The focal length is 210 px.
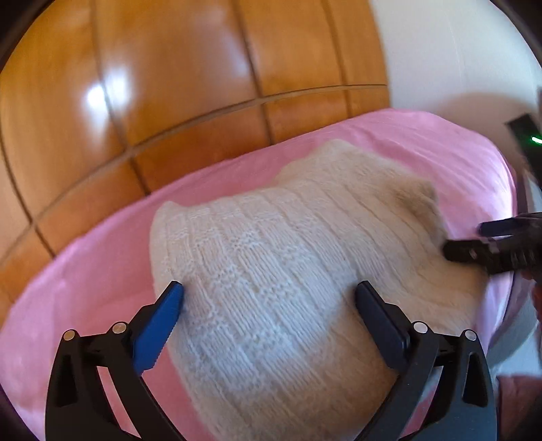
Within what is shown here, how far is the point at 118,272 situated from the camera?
0.835 feet

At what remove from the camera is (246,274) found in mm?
119

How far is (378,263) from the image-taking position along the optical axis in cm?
12.3

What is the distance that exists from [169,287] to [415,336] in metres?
0.123

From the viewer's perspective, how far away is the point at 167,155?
1.562ft

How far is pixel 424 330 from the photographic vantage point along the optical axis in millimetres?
61

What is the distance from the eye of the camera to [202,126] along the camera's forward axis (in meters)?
0.491

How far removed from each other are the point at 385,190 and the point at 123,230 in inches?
16.43

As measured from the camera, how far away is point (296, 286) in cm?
11.4

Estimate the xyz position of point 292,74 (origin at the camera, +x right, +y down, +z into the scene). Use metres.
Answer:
(0.067, -0.488, 0.546)

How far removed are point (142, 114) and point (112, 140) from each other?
0.100 m

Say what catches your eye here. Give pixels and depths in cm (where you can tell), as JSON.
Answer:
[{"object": "glossy orange-brown wooden wardrobe", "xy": [142, 101], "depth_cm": 37.6}, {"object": "plain white wall", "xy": [457, 61]}]

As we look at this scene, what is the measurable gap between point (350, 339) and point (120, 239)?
0.382 meters

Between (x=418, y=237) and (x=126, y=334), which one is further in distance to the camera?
(x=418, y=237)

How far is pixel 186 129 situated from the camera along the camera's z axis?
473 millimetres

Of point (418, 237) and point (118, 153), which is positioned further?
point (118, 153)

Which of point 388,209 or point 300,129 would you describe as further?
point 300,129

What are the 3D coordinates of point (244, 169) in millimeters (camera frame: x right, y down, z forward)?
(-54, -108, 392)
